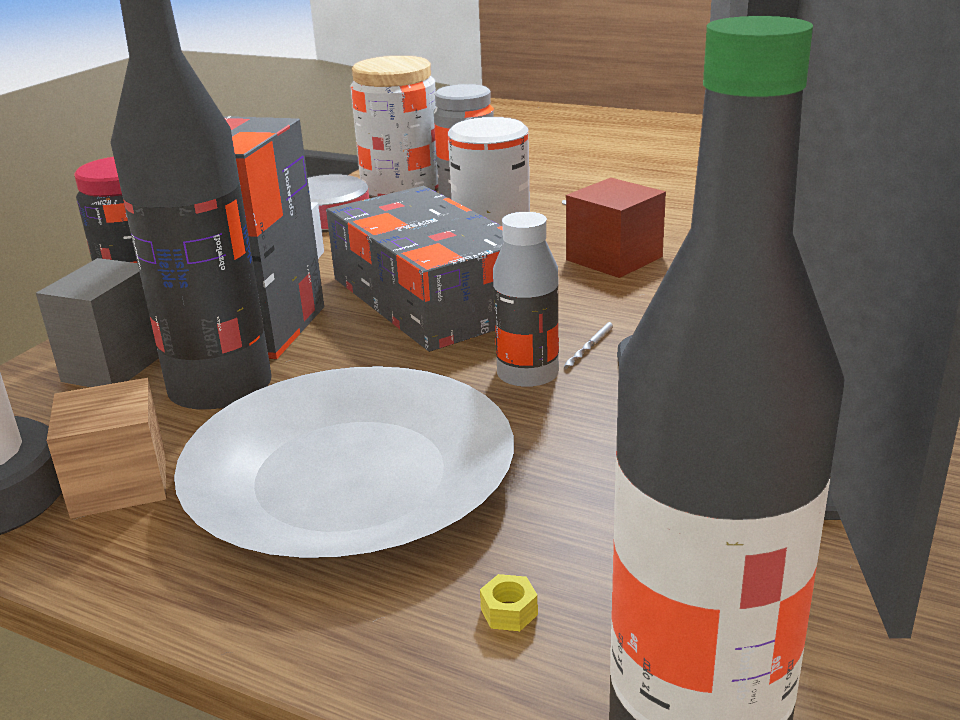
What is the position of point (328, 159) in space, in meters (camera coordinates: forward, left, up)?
(2.715, 0.415, 0.549)

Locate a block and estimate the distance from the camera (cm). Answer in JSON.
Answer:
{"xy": [107, 447], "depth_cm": 58.0}

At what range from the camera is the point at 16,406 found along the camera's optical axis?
2.347 ft

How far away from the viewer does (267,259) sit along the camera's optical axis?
0.730m

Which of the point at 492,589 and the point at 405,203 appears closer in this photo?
the point at 492,589

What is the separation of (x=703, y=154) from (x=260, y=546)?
33.5 centimetres

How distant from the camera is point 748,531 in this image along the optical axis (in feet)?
1.084

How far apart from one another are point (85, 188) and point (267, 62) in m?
5.467

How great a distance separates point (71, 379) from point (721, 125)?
0.589 meters

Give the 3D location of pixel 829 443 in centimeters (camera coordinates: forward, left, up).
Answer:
(33.1, -11.7, -2.8)

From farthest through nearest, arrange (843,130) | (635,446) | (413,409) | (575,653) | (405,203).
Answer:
(405,203) → (413,409) → (575,653) → (843,130) → (635,446)

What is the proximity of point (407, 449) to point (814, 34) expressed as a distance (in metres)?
0.338

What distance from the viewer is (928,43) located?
33.3cm

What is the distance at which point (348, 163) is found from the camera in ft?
8.829

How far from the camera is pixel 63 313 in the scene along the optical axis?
709 mm

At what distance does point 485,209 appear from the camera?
90.7 centimetres

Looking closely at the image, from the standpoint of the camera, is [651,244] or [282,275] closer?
[282,275]

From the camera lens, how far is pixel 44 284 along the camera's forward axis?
3.096 metres
